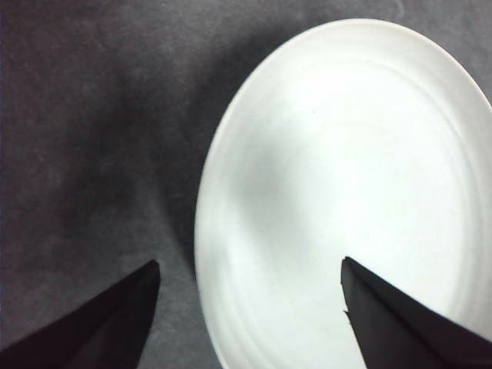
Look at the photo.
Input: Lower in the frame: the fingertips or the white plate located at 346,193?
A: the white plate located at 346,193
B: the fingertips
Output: B
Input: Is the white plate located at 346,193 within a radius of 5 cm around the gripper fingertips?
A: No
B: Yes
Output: A
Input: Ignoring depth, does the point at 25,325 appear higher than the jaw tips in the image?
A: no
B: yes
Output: A
